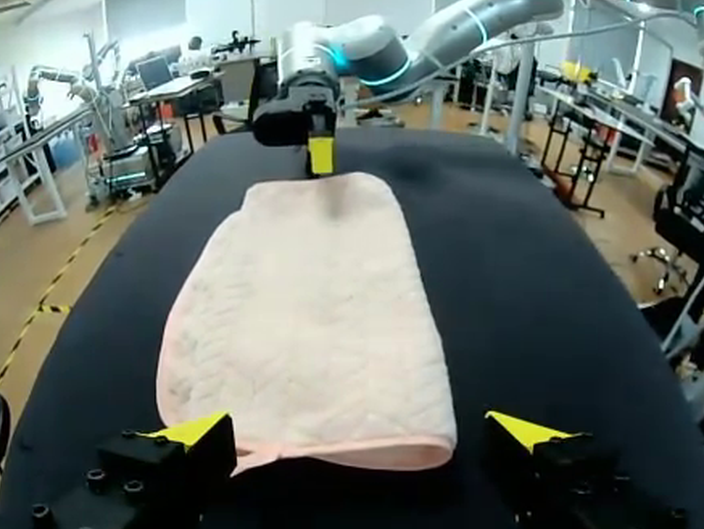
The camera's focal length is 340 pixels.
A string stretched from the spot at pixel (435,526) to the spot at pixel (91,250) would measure 206.7 cm.
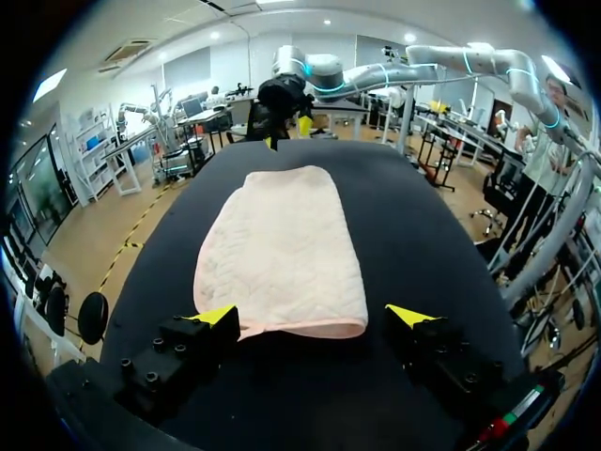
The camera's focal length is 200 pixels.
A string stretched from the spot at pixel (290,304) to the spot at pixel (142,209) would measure 220.8 cm.
